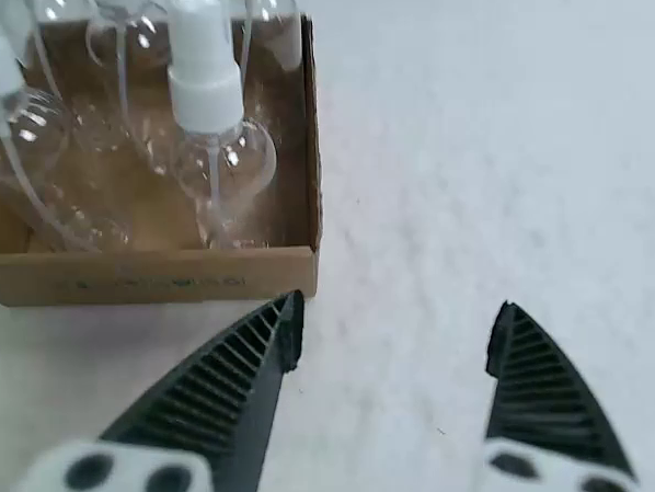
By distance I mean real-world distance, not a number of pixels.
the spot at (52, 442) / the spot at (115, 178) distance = 14.1 cm
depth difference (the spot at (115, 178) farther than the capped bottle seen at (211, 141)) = 11.3 cm
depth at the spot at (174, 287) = 23.6 cm
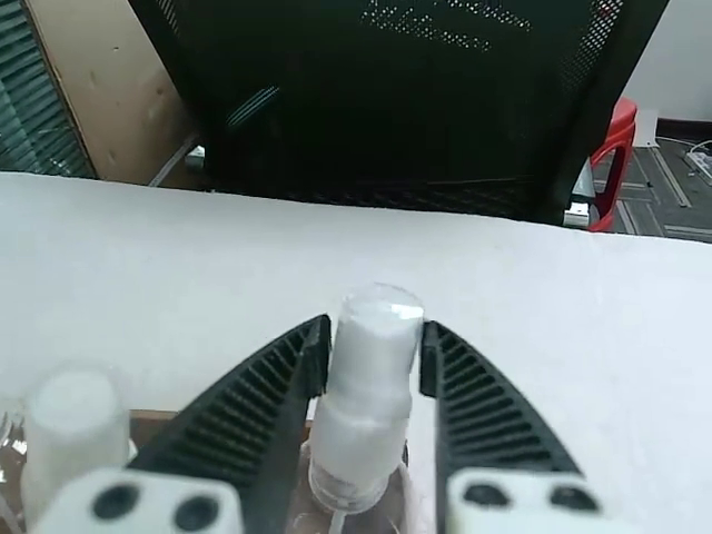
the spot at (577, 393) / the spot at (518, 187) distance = 31.1 cm
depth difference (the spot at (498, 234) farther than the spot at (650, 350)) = 7.1 cm
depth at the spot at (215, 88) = 48.6 cm
